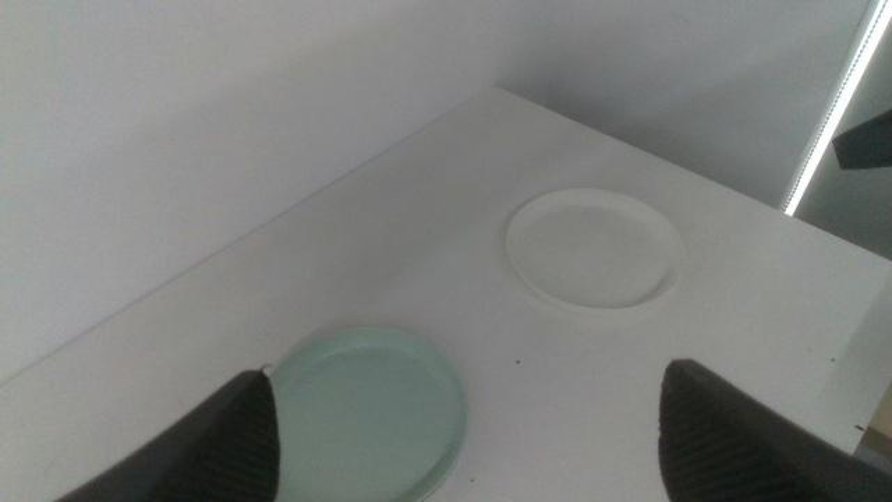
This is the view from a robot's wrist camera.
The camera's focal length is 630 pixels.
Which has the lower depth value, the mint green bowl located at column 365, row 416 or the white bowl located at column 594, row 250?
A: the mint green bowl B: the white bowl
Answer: A: the mint green bowl
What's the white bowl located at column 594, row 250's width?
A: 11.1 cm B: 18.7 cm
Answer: B: 18.7 cm
